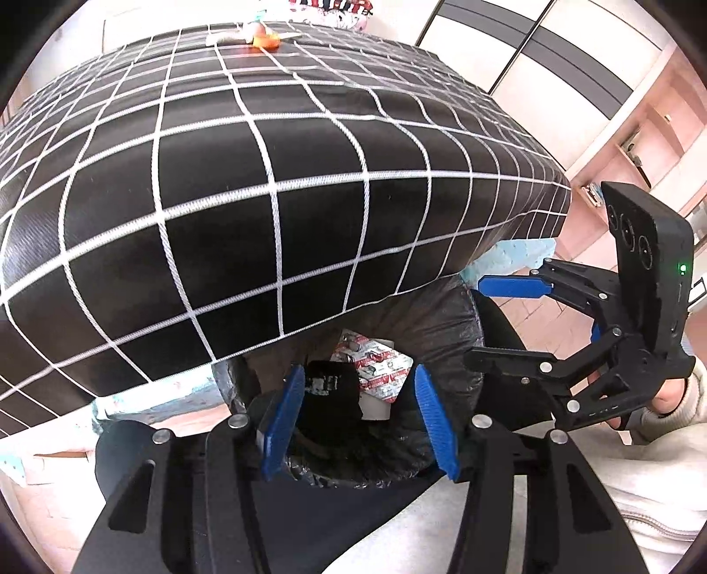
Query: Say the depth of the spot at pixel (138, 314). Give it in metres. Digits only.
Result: 0.091
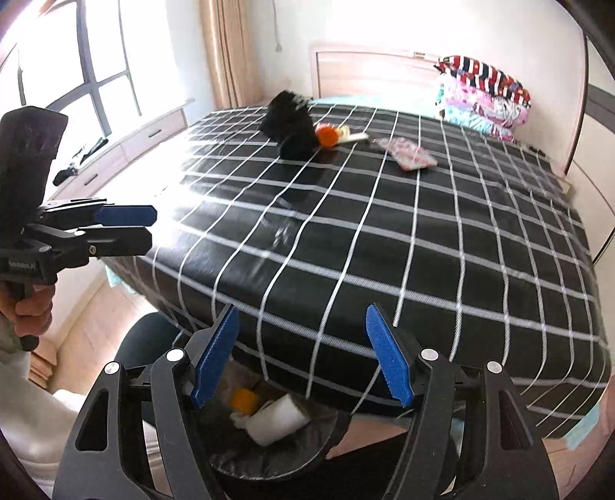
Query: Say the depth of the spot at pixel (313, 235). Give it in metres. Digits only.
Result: 0.209
